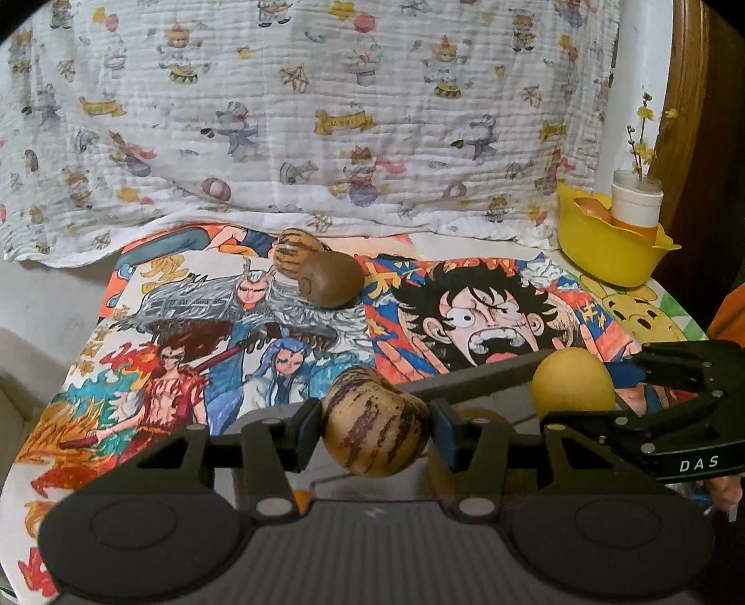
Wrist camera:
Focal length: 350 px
Operator: Which do you think is wider in real life, the striped fruit at (x=376, y=427) or the small brown fruit at (x=329, y=278)?
Robot: the small brown fruit
Operator: Would a person carrying the striped fruit at (x=376, y=427) over to the yellow lemon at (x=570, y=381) have to move it toward the right or the left side of the photo?
Robot: right
Operator: Going by the image alone, is the small brown fruit at (x=329, y=278) on the right or the left of the yellow lemon?
Robot: left
Operator: Hey, can you tell me whether the small brown fruit at (x=329, y=278) is closer to the camera or farther from it than the yellow lemon?
Robot: farther
Operator: Seen from the camera, does the striped fruit at (x=376, y=427) have to move closer or farther to get over to the small brown fruit at (x=329, y=278)?
Robot: farther
Operator: In image coordinates, must the small brown fruit at (x=329, y=278) move up or down to reach the striped fruit at (x=376, y=427)?
Robot: down
